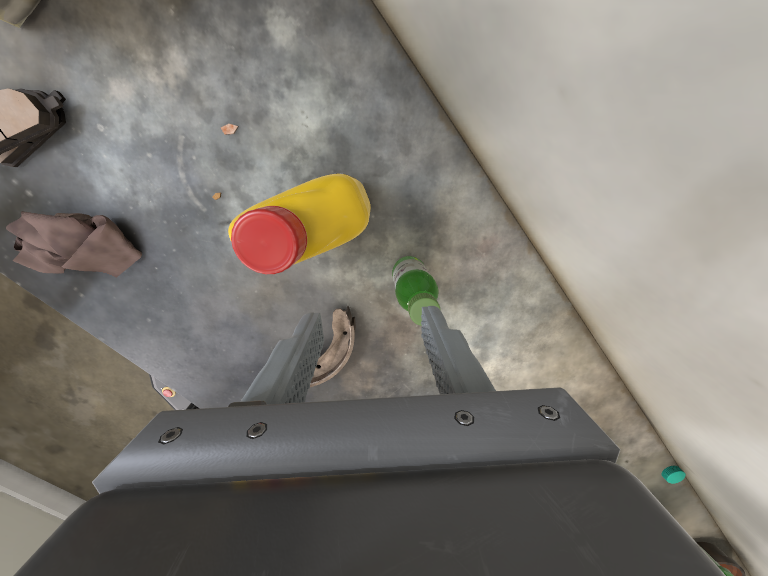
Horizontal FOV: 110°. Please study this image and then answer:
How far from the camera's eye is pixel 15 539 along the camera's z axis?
1.337 metres

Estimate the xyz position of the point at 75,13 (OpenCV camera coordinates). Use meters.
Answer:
(-0.330, -0.294, 0.289)

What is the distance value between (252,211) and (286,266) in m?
0.035

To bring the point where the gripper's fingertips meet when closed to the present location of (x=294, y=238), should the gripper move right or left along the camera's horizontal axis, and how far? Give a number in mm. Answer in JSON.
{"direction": "left", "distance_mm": 45}

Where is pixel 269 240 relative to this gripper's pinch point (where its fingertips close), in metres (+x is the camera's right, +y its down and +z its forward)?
(-0.059, -0.049, -0.006)

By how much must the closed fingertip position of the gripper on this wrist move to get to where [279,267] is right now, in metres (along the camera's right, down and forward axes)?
(-0.056, -0.034, 0.000)

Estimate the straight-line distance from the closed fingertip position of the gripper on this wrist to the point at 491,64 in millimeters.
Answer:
215

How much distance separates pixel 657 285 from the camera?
22.0 centimetres

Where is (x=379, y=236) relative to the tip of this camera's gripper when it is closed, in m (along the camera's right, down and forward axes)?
(0.001, -0.095, 0.221)

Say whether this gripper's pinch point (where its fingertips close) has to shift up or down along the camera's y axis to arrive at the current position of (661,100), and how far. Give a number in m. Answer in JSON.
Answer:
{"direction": "up", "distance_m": 0.108}

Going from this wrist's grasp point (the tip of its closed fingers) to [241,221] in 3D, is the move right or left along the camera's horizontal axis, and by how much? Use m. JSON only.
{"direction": "left", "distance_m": 0.073}

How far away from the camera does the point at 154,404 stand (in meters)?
1.354

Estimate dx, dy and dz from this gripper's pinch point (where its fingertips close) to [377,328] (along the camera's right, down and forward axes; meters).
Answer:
(-0.003, 0.043, 0.272)

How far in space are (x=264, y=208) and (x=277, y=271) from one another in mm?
37

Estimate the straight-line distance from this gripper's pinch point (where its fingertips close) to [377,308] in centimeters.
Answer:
26.0

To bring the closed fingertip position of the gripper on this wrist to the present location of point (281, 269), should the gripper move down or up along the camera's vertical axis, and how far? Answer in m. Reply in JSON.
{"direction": "up", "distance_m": 0.033}

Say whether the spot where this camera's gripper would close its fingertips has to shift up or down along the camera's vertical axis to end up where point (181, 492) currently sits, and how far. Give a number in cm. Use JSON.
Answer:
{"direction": "down", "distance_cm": 1.8}

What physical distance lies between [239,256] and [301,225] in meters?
0.041

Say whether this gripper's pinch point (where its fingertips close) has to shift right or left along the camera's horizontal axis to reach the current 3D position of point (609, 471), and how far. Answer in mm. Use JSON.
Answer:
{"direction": "right", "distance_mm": 50}

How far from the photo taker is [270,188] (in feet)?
1.168
